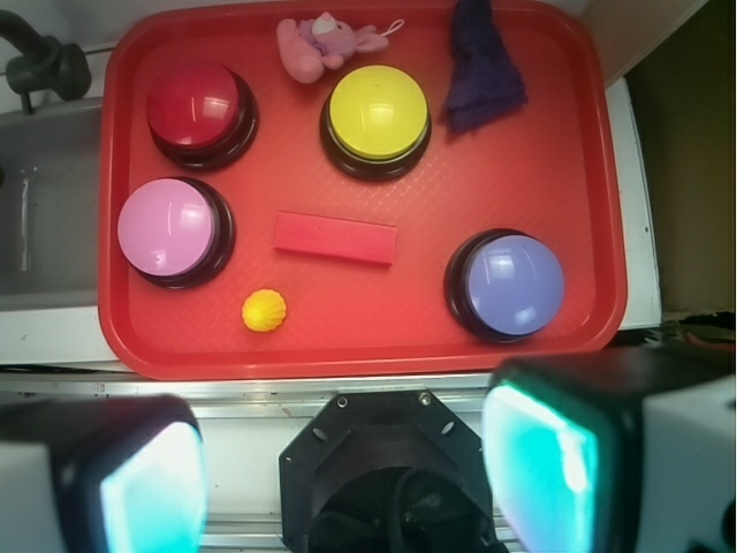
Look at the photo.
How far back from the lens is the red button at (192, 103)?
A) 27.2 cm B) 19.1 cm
A
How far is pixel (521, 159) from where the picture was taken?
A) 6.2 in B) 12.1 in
B
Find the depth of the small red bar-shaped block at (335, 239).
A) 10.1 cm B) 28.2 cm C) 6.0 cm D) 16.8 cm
B
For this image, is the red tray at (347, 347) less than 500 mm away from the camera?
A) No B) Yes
B
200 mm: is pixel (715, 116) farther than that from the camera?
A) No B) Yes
B
